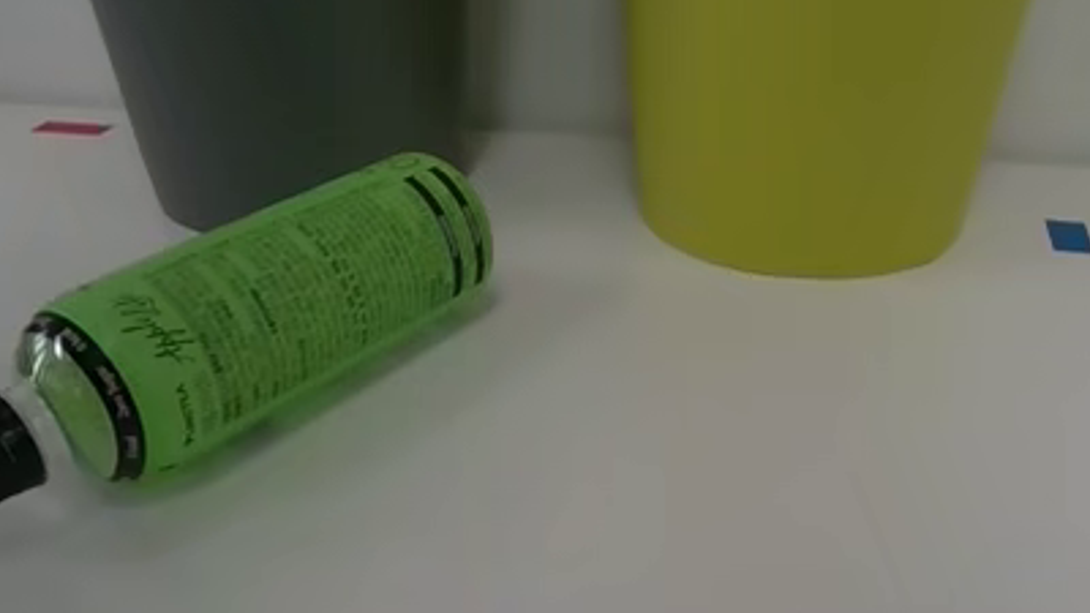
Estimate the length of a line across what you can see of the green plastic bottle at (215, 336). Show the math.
True span ≈ 6.1 cm
Endpoints: (177, 245), (253, 423)
Apparent span = √((253 - 177)² + (423 - 245)²) = 194 px
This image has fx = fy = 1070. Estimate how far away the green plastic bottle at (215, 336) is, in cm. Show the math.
Distance = focal length × true span / apparent span = 1070 × 6.1 / 194 = 33.6 cm
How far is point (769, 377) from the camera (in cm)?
40.1
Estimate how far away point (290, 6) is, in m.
0.44
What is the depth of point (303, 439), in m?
0.36
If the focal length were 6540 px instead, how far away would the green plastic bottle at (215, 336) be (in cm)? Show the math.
Distance = focal length × true span / apparent span = 6540 × 6.1 / 194 = 205.6 cm
